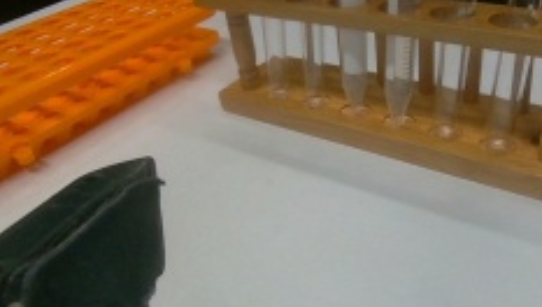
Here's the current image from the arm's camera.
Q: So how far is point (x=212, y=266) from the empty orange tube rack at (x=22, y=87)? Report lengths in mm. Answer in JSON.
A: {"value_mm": 183}
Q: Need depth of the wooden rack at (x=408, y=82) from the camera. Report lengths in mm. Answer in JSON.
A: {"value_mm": 273}
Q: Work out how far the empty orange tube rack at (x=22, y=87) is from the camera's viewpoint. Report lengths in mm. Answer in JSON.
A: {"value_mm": 342}
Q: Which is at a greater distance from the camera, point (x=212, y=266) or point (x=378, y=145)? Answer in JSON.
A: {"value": "point (x=378, y=145)"}
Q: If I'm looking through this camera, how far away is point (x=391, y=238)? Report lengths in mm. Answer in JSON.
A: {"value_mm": 239}
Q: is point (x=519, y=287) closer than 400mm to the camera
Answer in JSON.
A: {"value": true}
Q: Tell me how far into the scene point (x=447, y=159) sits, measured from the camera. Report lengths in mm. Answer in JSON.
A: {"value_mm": 264}
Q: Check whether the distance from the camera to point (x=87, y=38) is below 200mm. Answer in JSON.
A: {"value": false}
